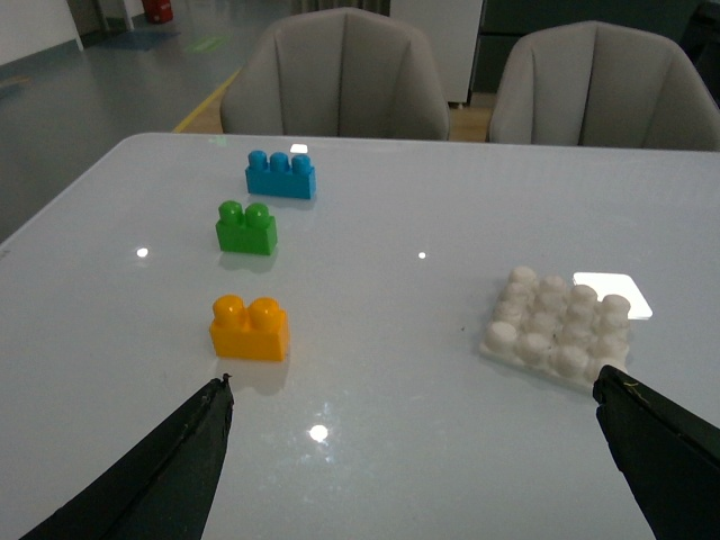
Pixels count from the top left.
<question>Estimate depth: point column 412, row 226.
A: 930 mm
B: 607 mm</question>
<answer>B</answer>
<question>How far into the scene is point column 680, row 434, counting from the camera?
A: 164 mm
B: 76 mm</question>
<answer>B</answer>
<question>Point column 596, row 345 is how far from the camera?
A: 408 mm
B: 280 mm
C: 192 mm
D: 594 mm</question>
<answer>A</answer>
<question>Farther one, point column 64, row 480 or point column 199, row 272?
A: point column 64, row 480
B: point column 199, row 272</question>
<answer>B</answer>
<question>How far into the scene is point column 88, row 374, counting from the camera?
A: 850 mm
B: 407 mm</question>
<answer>B</answer>
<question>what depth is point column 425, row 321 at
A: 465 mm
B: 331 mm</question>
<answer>A</answer>
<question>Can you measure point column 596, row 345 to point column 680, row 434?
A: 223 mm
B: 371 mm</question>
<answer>B</answer>
